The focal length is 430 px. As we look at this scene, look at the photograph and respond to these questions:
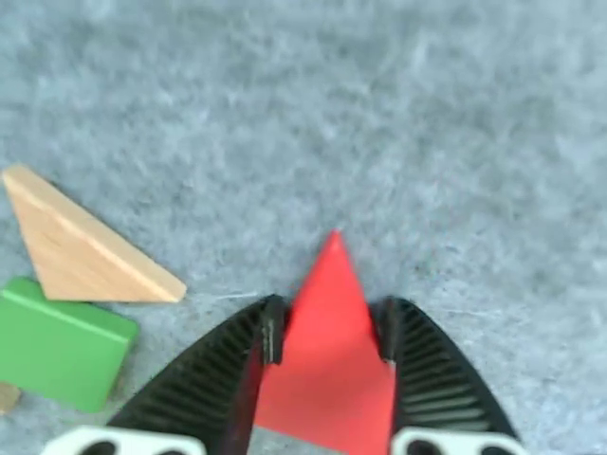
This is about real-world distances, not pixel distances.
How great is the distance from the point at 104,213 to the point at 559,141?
0.355 feet

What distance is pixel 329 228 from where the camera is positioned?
107mm

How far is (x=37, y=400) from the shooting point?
14.3cm

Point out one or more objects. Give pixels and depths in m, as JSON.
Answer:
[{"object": "red triangle", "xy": [327, 389], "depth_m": 0.121}]

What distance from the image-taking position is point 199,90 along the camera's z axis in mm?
92

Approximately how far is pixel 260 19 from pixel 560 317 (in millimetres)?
107

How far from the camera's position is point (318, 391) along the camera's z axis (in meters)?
0.122

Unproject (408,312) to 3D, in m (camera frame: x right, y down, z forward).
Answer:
(0.025, 0.022, 0.112)

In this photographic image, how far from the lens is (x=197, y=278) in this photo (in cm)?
11.6

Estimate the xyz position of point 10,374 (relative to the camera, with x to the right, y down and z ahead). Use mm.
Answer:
(-89, 43, 125)

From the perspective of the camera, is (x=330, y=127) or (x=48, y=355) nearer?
(x=330, y=127)

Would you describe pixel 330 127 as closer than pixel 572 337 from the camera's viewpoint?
Yes

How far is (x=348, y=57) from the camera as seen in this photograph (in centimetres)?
8.8

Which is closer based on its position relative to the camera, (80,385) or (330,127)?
(330,127)

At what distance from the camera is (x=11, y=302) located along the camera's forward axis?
11.2 centimetres

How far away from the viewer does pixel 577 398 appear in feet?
0.435

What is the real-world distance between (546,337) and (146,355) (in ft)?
0.385

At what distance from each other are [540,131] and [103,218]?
0.105 metres
